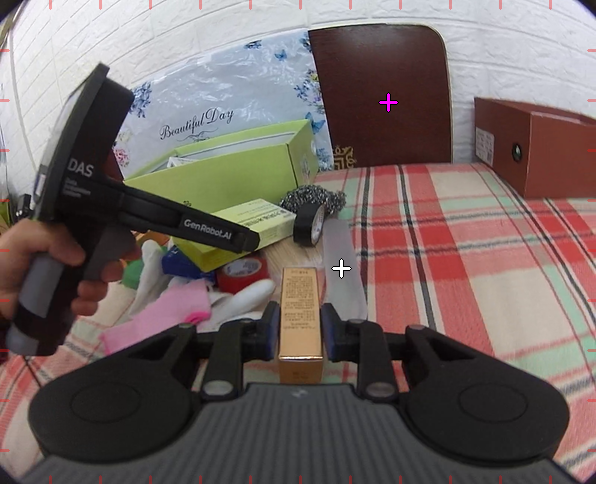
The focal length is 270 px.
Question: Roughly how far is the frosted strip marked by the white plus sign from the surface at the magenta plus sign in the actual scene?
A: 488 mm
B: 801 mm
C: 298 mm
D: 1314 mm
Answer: C

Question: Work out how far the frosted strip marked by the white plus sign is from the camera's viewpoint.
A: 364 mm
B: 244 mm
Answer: B

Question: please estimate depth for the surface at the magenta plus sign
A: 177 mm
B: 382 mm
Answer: B

